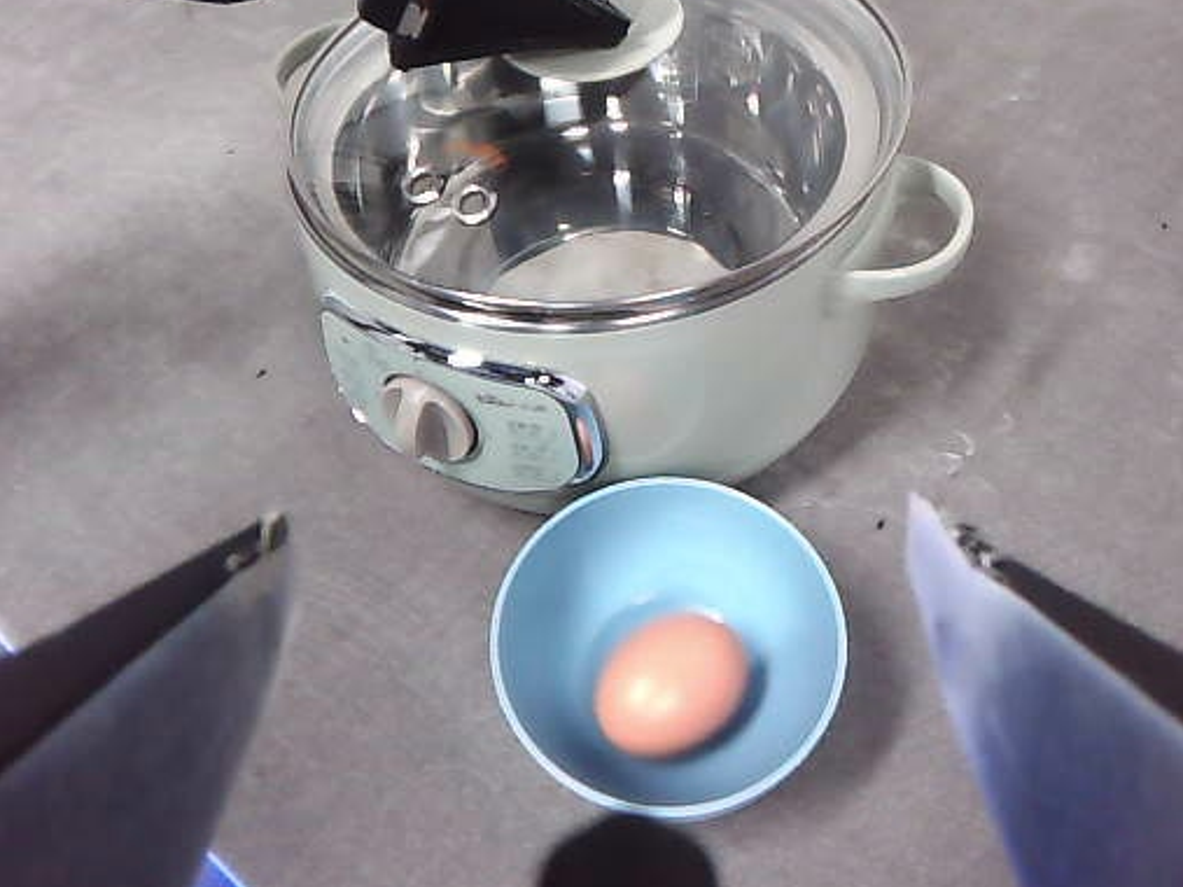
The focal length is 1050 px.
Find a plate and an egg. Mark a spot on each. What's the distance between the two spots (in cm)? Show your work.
Plate: at (547, 603), depth ≈ 38.5 cm
Egg: at (673, 682), depth ≈ 35.7 cm
Offset across the image ≈ 4.9 cm
Depth offset = 38.5 - 35.7 = 2.8 cm
Total distance = √(offset across the image² + depth offset²) = √(4.9² + 2.8²) = 5.6 cm
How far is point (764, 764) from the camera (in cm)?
34.6
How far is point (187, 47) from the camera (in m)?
0.692
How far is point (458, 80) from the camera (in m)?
0.466
